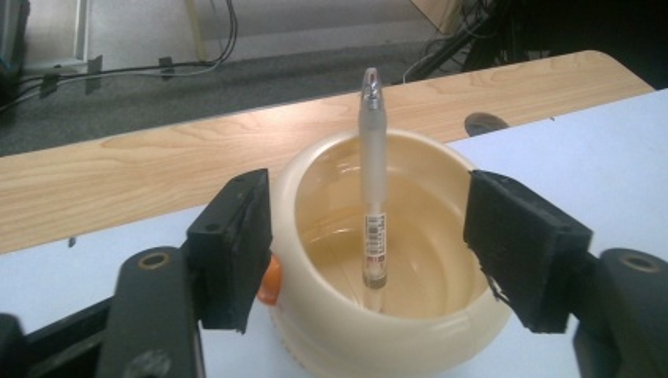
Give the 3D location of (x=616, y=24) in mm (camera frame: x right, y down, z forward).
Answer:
(775, -452, 931)

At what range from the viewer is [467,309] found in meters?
0.110

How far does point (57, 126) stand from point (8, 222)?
1.097 metres

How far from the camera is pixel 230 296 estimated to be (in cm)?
7.1

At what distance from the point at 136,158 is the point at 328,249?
17.8cm

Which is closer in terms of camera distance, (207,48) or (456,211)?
(456,211)

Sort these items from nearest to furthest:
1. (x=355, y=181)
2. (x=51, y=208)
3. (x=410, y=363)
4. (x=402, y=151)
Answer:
(x=410, y=363)
(x=402, y=151)
(x=355, y=181)
(x=51, y=208)

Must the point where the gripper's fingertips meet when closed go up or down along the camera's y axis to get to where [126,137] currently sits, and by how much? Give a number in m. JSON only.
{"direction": "up", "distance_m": 0.045}

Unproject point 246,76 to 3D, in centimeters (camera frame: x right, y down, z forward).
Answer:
(-33.7, -43.5, 131.5)

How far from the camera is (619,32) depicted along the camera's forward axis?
92.5cm

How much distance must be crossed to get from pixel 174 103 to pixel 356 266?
118.9cm

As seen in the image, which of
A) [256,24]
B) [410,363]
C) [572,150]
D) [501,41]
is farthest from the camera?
[256,24]

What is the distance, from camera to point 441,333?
0.106 m

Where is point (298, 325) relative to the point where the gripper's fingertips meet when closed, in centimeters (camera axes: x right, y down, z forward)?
(-2.2, 4.5, 0.6)

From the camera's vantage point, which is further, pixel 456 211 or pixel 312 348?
pixel 456 211

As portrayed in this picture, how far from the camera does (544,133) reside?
1.016ft

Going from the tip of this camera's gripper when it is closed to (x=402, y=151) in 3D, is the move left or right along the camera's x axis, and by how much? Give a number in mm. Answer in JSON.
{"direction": "right", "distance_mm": 22}

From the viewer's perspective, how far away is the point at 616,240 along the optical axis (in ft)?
0.816

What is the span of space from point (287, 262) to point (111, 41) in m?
1.638

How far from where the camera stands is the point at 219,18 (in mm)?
1514

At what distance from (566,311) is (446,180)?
9.2 centimetres

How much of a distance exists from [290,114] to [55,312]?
0.222 meters

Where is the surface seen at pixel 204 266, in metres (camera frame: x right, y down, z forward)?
(-0.027, 0.016, 0.070)

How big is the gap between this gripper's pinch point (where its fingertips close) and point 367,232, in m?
0.045

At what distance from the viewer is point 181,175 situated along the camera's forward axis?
0.880ft

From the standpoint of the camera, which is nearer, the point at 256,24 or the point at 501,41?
the point at 501,41

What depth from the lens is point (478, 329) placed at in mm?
110
